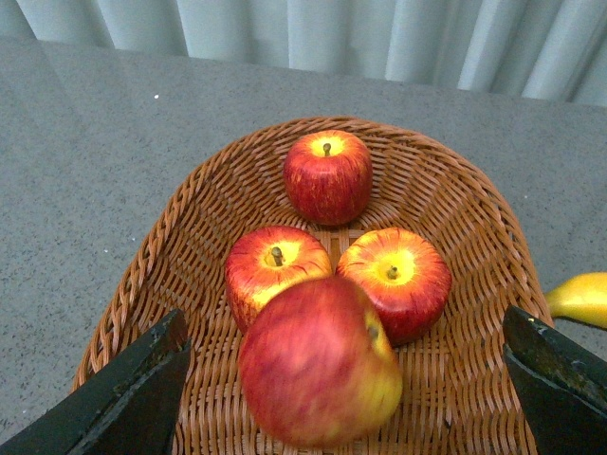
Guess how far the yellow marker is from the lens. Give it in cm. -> not in frame
Does the camera see the point at [372, 65] at a greater distance than the blurred red-yellow apple? Yes or no? -> yes
